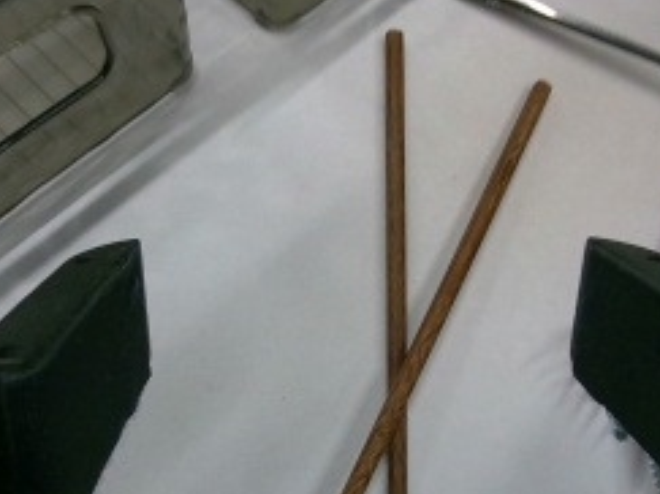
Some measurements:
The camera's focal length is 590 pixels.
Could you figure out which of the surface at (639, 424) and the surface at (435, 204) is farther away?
surface at (435, 204)
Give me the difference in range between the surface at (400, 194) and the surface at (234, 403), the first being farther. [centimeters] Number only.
3.0
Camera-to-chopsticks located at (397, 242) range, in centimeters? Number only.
20.4
